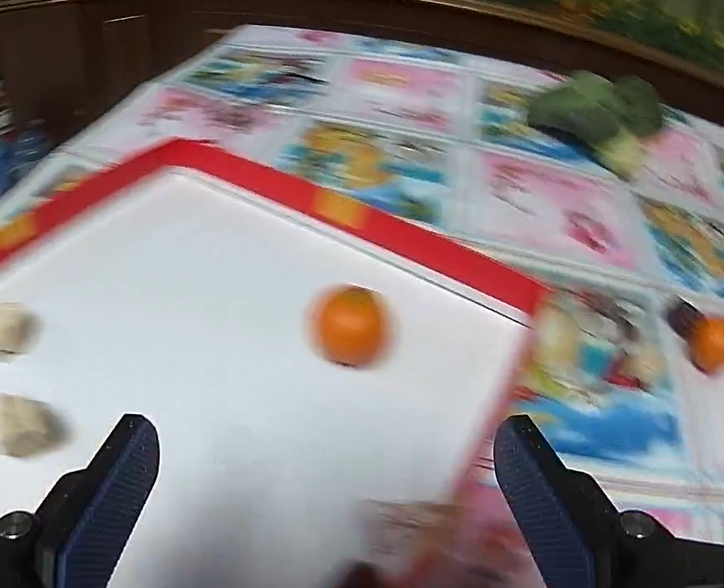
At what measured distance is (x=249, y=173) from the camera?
0.30 metres

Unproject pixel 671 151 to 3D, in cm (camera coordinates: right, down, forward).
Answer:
(33.9, -15.0, 46.3)

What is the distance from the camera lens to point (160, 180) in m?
0.32

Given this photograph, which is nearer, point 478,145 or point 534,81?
point 478,145

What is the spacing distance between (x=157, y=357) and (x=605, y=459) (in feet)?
0.68

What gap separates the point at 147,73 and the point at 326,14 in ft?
1.86

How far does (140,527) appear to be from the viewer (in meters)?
0.15

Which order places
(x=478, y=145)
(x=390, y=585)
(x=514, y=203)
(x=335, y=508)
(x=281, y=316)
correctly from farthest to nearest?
(x=478, y=145) → (x=514, y=203) → (x=281, y=316) → (x=335, y=508) → (x=390, y=585)

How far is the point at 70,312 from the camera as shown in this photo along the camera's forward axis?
22.2 cm

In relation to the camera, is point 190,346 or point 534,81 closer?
point 190,346

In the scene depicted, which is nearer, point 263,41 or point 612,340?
point 612,340

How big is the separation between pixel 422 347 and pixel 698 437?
15.6 centimetres

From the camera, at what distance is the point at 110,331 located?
0.22 metres

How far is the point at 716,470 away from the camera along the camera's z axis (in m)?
0.20

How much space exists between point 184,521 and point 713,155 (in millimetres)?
604

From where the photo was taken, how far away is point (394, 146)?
395 millimetres

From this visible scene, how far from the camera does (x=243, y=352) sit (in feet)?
0.73

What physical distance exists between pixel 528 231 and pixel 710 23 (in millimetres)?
1286

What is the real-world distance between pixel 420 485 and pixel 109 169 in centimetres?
25.1

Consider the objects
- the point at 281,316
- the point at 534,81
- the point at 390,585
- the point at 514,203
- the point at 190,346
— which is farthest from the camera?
the point at 534,81

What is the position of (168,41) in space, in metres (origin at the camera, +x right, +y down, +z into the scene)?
(-0.548, -0.728, 1.258)

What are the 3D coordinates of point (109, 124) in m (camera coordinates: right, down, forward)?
(-0.204, -0.139, 0.363)

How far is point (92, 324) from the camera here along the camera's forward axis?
21.9 centimetres
